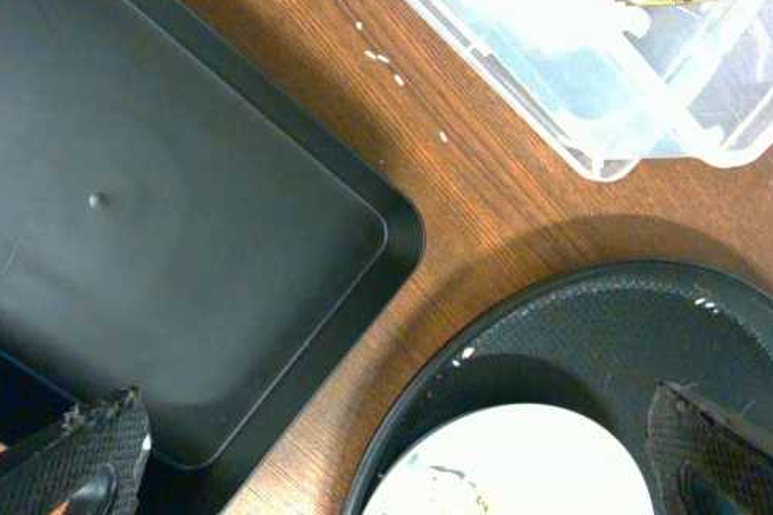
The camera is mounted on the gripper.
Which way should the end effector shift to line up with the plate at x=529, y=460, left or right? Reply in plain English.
The side of the gripper that the plate at x=529, y=460 is on is the right.
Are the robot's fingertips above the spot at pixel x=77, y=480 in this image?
Yes.
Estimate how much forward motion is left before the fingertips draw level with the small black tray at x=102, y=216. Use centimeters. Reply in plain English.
Projected onto the approach axis, the distance from the fingertips to the small black tray at x=102, y=216 comes to 15.4 centimeters.
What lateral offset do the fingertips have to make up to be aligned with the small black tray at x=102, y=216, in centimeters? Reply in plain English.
To line the gripper up with the small black tray at x=102, y=216, it needs to move 14.5 centimeters left.
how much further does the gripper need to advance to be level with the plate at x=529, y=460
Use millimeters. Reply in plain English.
The forward distance from the fingertips along the gripper's axis to the plate at x=529, y=460 is 138 millimeters.
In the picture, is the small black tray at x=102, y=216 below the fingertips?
No.
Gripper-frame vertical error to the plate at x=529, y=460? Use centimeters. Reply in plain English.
The up/down offset of the plate at x=529, y=460 from the tool axis, in the gripper's own frame, is 17.9 centimeters down.
